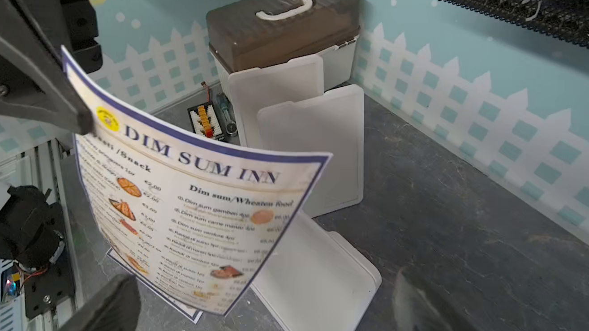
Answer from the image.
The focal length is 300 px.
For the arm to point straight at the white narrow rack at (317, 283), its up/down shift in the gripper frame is 8.9 in down.
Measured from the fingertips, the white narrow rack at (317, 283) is 11.7 in away.
